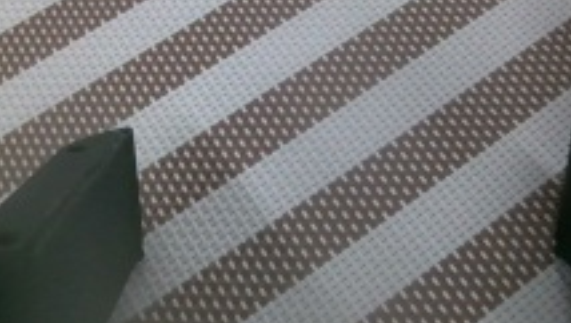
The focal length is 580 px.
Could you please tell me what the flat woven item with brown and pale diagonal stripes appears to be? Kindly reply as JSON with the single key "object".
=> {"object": "striped woven mat"}
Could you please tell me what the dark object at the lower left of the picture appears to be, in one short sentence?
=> It appears to be one of the gripper's dark fingers.
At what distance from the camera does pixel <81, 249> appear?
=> Relative to the camera, pixel <81, 249> sits at a depth of 0.075 meters.
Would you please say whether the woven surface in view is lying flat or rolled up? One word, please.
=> Flat
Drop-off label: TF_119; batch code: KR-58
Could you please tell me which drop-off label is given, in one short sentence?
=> The drop-off label is TF_119.
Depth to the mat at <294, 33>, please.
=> Measured from the camera, the mat at <294, 33> is 0.120 meters away.
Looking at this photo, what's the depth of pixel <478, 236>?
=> The camera is separated from pixel <478, 236> by 0.104 meters.
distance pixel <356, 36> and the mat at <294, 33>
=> Straight-line distance, pixel <356, 36> to the mat at <294, 33>: 0.013 meters.
